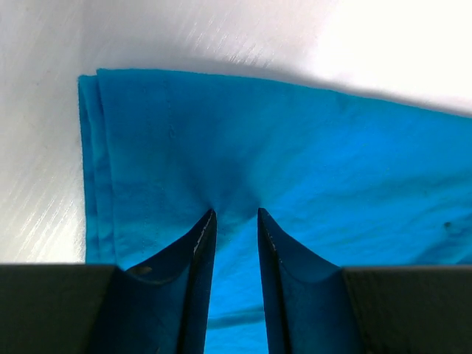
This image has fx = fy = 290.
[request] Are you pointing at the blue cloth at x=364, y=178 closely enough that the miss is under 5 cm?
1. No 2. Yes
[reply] 1
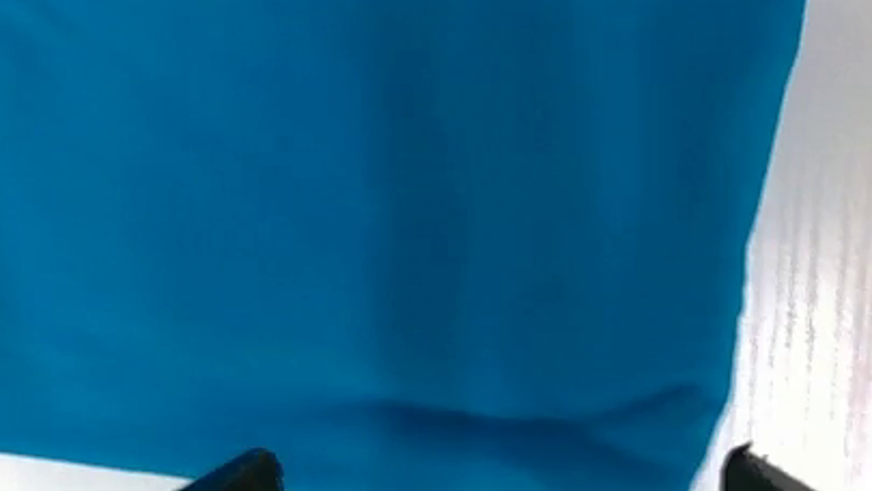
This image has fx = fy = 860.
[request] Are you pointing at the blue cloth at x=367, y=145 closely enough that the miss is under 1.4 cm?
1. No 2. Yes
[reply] 1
